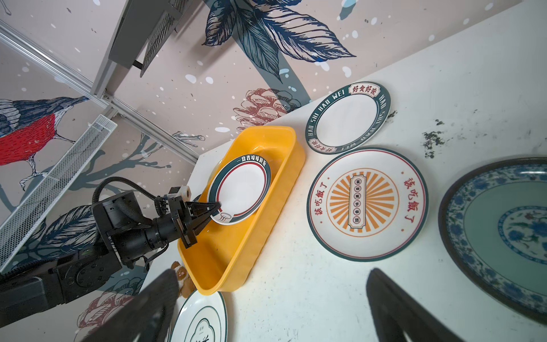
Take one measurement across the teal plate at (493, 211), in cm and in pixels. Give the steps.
True span ~ 13.6 cm
Opposite edges: (492, 163), (492, 296)
Span in pixels = 296 - 163 = 133 px
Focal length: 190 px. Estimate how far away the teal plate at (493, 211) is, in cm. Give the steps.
Depth = focal length * true span / span in pixels = 190 * 13.6 / 133 = 19.4 cm
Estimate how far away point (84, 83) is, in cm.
66.0
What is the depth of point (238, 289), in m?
0.386
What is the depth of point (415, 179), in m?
0.268
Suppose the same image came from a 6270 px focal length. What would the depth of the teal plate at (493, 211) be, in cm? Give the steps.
Depth = focal length * true span / span in pixels = 6270 * 13.6 / 133 = 641.1 cm
